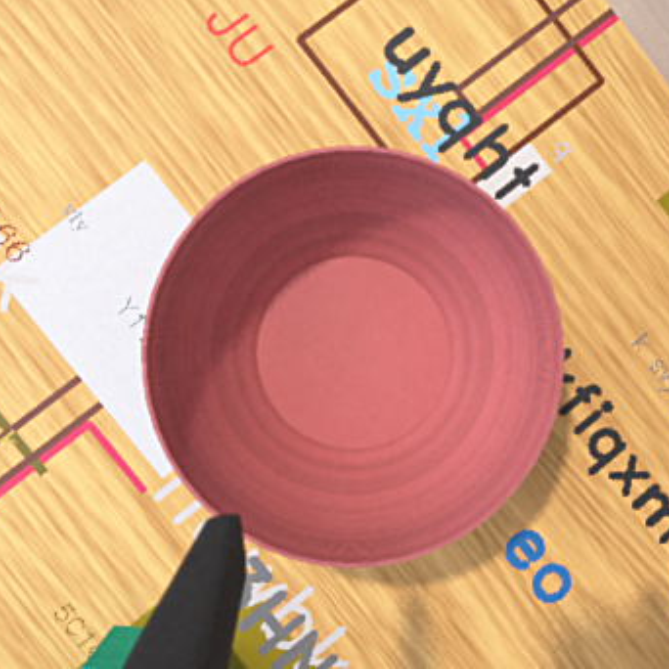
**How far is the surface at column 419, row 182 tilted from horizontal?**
76°

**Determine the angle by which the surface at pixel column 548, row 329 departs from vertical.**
7°

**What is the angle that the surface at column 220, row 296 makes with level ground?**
58°

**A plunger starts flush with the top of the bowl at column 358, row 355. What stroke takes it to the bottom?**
45 mm

